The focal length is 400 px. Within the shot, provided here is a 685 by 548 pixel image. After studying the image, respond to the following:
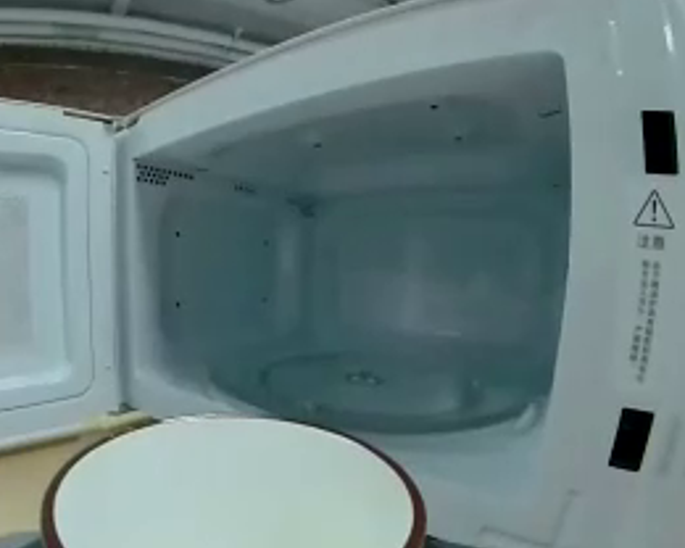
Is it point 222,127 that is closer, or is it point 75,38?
point 222,127

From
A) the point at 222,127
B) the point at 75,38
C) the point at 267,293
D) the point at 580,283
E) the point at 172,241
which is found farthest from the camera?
the point at 75,38

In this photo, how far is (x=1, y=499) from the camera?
0.148 m

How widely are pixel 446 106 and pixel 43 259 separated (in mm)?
271

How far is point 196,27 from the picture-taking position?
99.90 inches

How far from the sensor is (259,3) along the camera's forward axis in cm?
267.7

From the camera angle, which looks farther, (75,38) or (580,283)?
(75,38)

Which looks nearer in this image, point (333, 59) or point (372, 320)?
point (333, 59)

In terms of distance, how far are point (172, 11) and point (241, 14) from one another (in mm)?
498

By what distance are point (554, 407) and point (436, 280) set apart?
29.7cm

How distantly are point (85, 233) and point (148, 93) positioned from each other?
299.4 cm

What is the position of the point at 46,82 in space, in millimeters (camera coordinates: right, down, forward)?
(-1928, -1439, 2214)

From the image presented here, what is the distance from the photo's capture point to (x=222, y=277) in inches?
15.04

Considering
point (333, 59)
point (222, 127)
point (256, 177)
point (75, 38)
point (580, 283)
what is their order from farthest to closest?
1. point (75, 38)
2. point (256, 177)
3. point (222, 127)
4. point (333, 59)
5. point (580, 283)

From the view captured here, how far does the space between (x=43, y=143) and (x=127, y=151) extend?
0.066 m

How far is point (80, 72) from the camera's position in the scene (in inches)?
92.75

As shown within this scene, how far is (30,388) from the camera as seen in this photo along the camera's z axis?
0.213 meters

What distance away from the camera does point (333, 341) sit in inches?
17.56

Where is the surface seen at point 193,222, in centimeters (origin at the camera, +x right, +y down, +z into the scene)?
(-13.1, -5.0, 34.4)

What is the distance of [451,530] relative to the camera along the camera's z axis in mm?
155

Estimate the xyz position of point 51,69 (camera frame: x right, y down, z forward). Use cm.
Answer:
(-190.0, -154.2, 223.3)

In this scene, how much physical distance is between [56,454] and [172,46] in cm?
304.6

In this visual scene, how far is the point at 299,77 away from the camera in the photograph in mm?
204
